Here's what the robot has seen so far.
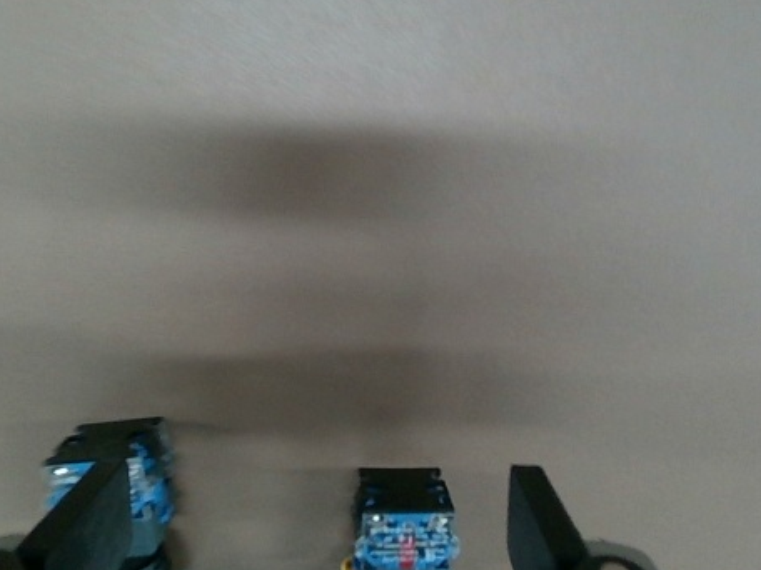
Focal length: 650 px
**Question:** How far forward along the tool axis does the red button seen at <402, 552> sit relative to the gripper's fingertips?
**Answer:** Roughly 5.6 centimetres.

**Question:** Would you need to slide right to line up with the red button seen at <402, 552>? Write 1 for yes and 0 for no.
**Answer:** 1

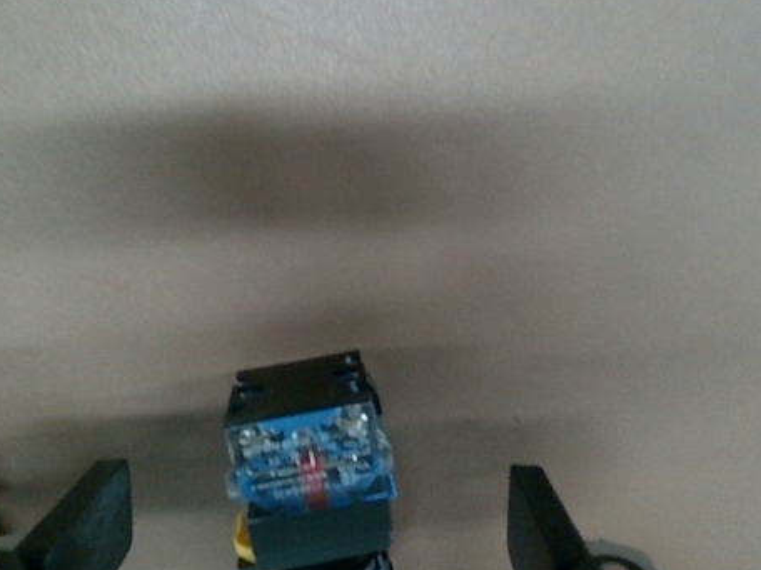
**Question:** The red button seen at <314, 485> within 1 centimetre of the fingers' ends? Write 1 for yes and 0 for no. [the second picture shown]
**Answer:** 0

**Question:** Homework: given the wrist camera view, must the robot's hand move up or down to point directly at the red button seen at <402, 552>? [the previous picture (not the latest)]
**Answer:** Down, toward the red button seen at <402, 552>.

